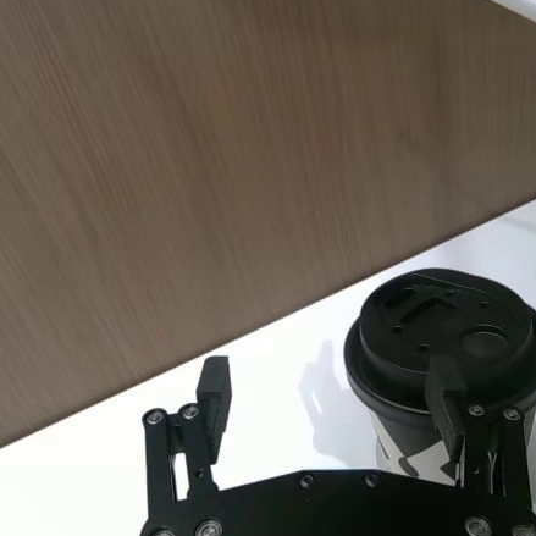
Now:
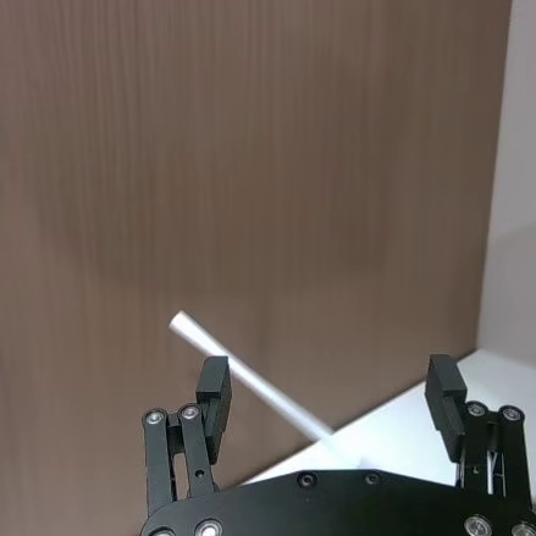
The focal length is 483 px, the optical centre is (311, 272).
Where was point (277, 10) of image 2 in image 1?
out of view
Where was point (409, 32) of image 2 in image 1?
out of view
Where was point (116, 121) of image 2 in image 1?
out of view
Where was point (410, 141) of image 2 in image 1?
out of view
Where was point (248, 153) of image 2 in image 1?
out of view
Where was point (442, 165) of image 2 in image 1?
out of view
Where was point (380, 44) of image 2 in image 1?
out of view
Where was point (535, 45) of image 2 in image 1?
out of view
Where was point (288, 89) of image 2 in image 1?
out of view
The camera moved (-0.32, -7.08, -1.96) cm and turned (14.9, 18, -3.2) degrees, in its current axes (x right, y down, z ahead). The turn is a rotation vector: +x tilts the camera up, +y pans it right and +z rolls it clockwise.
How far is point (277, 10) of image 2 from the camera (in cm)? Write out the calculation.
Same point in image 1: out of view, so can't triangulate
Estimated depth ~ 32.1 cm
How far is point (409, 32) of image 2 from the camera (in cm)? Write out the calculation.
Same point in image 1: out of view, so can't triangulate
Estimated depth ~ 42.7 cm
